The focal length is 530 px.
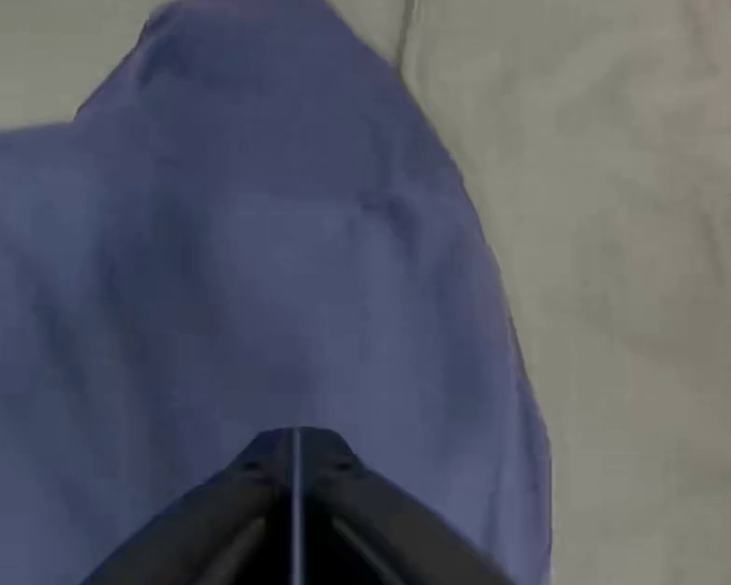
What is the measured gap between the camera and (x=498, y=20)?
0.315 m

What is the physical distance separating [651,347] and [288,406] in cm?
15.8

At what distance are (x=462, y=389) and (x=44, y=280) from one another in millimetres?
187

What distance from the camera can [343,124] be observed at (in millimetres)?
257

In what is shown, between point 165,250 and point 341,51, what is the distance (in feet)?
0.513

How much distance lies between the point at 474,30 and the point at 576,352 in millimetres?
212

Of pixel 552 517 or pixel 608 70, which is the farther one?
pixel 608 70

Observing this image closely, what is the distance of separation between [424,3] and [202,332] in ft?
0.853

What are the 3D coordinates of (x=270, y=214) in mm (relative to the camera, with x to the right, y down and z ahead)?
(-41, -34, 229)

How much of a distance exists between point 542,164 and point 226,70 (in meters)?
0.180

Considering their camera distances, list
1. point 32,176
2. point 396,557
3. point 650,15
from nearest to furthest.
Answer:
point 396,557, point 32,176, point 650,15

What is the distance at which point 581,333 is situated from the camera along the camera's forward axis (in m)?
0.220

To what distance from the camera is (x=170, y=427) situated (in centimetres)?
19.2

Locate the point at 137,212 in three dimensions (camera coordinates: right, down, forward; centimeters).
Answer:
(-10.5, -3.5, 22.9)

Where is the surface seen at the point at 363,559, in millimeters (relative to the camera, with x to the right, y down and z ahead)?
(1, 41, 76)

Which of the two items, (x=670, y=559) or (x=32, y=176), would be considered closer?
(x=670, y=559)

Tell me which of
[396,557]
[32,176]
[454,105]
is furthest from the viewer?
[454,105]

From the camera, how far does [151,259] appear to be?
220 mm

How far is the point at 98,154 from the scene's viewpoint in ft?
0.790

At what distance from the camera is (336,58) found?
282 mm

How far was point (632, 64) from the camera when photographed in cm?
30.5

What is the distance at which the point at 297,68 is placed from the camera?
27.5 centimetres

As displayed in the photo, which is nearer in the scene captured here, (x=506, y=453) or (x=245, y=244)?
(x=506, y=453)
